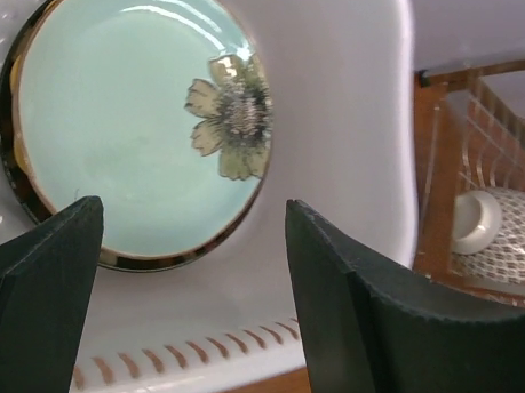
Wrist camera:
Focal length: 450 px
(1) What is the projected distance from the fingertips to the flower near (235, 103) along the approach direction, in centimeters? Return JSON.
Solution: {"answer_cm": 17.5}
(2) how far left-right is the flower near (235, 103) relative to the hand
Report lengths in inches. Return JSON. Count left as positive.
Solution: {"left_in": -0.9}
